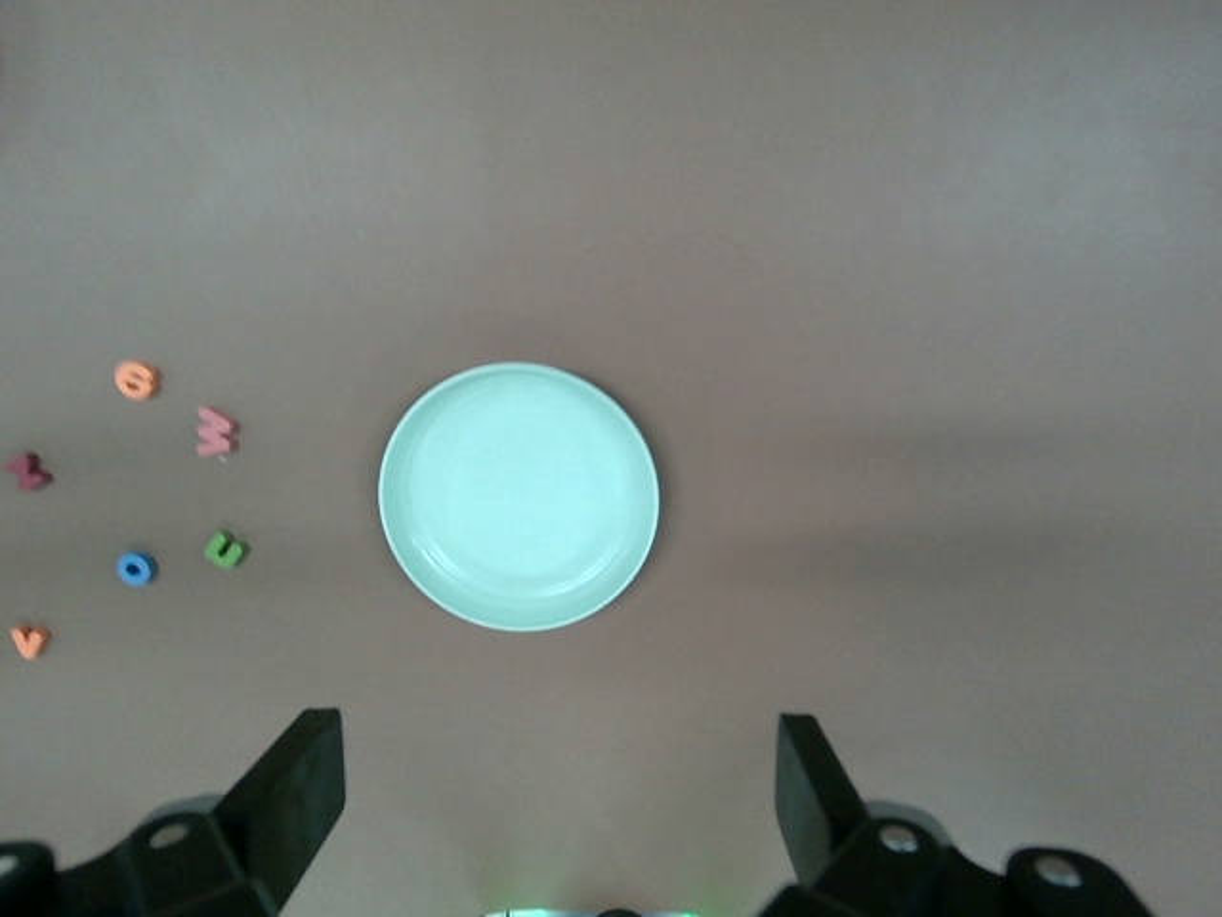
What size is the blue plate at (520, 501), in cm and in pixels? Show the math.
Actual size ~ 19.9 cm
Edge pixels: (379, 496), (659, 496)
Apparent size = 659 - 379 = 280 px
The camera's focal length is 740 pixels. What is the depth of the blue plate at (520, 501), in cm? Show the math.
Distance = focal length * actual size / apparent size = 740 * 19.9 / 280 = 52.6 cm
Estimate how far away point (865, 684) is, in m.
0.58
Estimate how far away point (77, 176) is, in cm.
49.6
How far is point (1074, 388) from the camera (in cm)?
52.0
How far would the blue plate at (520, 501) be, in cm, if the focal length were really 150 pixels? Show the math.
Distance = focal length * actual size / apparent size = 150 * 19.9 / 280 = 10.7 cm
